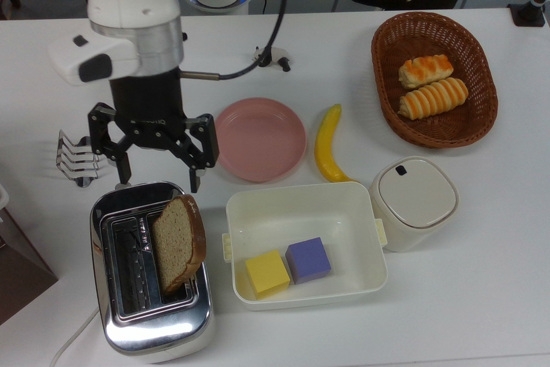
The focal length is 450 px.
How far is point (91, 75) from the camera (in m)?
0.418
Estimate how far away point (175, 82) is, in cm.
47.9
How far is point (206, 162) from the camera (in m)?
0.530
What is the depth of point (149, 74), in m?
0.456
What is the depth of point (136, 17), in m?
0.406
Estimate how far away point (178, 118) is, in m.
0.503
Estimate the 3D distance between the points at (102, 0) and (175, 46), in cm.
7.7
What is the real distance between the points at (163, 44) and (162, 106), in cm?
6.9
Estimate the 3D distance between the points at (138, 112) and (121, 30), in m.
0.089
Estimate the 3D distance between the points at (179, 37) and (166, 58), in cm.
2.6
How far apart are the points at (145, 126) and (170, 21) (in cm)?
13.1
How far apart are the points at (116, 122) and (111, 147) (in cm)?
4.7
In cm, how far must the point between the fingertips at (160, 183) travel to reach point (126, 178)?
4.4
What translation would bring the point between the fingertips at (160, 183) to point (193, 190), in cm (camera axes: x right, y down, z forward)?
4.4, 1.0, -1.6
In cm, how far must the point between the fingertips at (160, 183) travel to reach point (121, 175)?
4.9
